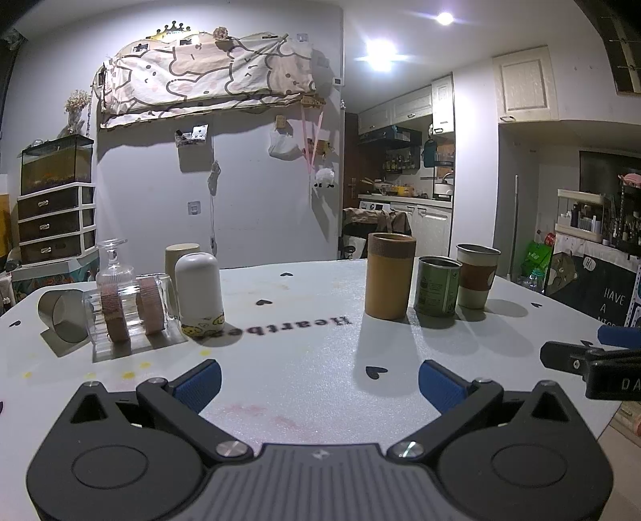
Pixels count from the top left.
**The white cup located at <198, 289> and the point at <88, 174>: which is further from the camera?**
The point at <88, 174>

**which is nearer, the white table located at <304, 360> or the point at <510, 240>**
The white table located at <304, 360>

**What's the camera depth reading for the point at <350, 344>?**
36.9 centimeters

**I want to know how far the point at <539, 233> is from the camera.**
174.5 centimeters

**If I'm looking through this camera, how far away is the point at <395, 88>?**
223.6 centimeters

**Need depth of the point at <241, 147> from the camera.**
114.4 centimeters

